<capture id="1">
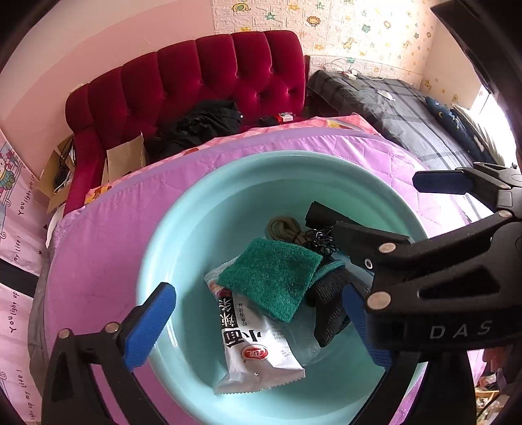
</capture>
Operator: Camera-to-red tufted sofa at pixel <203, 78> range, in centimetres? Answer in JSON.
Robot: {"answer_cm": 71.8}
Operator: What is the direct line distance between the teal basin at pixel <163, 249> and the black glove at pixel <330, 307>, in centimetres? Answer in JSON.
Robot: {"answer_cm": 14.3}
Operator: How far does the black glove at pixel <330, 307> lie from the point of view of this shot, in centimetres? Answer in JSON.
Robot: {"answer_cm": 13.7}
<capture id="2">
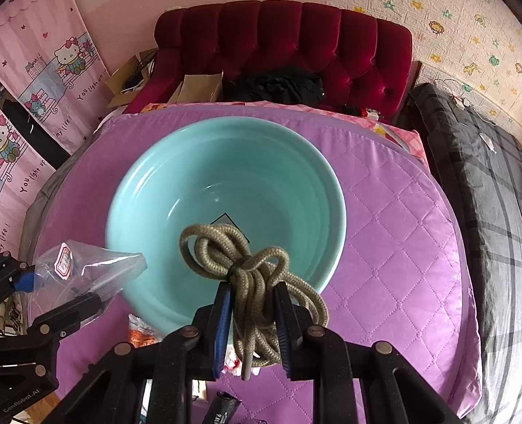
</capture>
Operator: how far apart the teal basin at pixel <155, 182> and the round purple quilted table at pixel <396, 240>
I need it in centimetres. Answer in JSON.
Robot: {"answer_cm": 35.3}
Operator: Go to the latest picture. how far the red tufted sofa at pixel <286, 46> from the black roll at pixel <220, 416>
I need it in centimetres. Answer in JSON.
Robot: {"answer_cm": 117.7}
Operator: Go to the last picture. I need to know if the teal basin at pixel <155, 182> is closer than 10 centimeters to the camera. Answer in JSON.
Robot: {"answer": false}
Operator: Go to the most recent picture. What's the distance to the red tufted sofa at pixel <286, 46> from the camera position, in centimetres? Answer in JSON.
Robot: {"answer_cm": 80.3}
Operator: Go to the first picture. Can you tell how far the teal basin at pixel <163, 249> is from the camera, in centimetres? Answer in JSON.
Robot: {"answer_cm": 15.6}
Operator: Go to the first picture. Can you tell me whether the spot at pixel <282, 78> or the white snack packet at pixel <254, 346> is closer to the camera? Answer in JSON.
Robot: {"answer": "white snack packet at pixel <254, 346>"}
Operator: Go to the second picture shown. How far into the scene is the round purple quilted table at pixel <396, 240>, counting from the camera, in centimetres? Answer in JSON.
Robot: {"answer_cm": 28.5}
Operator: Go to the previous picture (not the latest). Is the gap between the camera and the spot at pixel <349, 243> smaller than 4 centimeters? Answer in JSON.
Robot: {"answer": false}
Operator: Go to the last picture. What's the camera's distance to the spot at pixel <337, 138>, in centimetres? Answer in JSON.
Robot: {"answer_cm": 38.0}
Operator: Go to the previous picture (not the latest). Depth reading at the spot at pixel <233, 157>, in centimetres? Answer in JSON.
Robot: {"answer_cm": 31.6}
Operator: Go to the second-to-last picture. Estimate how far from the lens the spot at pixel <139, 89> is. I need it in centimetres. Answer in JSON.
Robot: {"answer_cm": 62.4}
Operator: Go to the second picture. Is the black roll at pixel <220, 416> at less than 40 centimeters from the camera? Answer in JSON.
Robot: {"answer": true}
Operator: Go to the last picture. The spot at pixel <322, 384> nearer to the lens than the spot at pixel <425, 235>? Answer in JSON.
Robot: {"answer": true}
